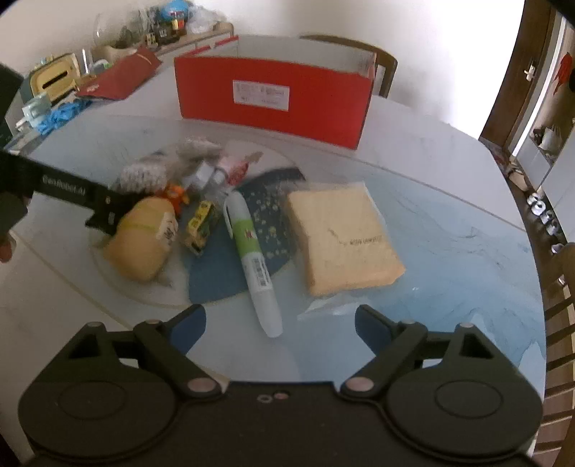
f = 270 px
**Question:** What's the range from the camera to the surface at <331, 145>?
**Answer:** 339 millimetres

**Question:** What depth does the camera see the surface at <329, 26> at?
**Answer:** 852 millimetres

**Question:** What is the Euclidean distance between the surface at <246, 54> and the surface at <124, 299>?
**Answer:** 499 millimetres

**Question:** What depth does the camera see the surface at <210, 36> at?
**Answer:** 851 millimetres

**Question:** So how far away from us is the surface at <211, 170> in this picture?
**Answer:** 251 millimetres

**Question:** Looking at this photo, what's the depth of the surface at <418, 337>?
**Answer:** 76 millimetres

